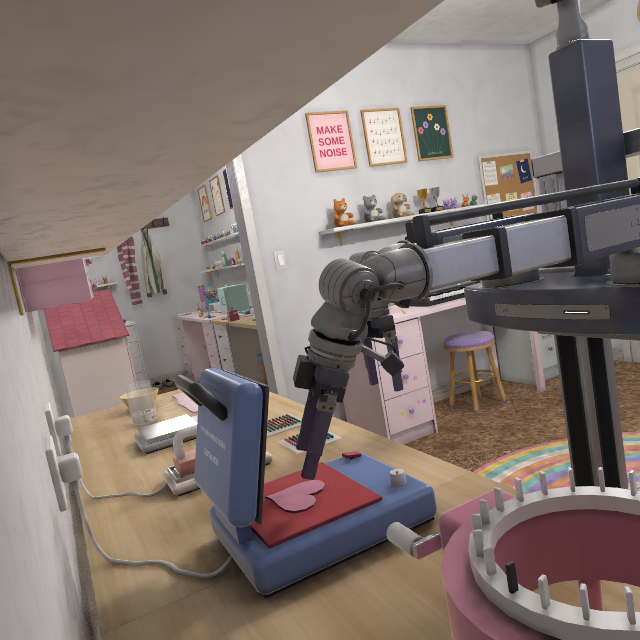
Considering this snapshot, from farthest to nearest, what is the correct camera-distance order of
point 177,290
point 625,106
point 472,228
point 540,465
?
point 177,290
point 625,106
point 540,465
point 472,228

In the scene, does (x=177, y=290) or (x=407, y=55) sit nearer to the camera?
(x=407, y=55)

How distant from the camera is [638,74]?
3.531 metres

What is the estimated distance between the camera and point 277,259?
330.2 cm

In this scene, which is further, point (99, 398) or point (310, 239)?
point (310, 239)

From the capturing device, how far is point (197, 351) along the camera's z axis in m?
6.162

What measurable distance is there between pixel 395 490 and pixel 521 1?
355.3cm

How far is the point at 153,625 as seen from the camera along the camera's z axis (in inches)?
24.20

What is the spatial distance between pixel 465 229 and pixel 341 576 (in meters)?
0.778

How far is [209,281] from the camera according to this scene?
661.6 centimetres

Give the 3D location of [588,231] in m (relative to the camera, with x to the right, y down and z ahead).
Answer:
(0.413, -0.136, 0.845)

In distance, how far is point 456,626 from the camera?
344 millimetres

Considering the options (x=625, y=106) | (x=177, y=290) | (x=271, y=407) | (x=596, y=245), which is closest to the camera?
(x=596, y=245)

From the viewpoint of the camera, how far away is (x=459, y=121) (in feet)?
12.795

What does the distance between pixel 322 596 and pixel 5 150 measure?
0.544 m

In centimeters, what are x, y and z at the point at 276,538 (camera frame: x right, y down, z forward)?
(-5.1, 25.6, 64.4)

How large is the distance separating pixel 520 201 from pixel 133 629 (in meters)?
0.761

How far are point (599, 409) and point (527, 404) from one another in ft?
7.136

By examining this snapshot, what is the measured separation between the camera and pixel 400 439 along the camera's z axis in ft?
10.406

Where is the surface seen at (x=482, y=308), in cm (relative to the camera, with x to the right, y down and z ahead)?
(38.6, -2.7, 130.6)

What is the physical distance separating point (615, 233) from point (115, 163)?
80.7cm

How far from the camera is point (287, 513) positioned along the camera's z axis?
703 mm

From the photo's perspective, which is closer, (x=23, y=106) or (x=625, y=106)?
(x=23, y=106)
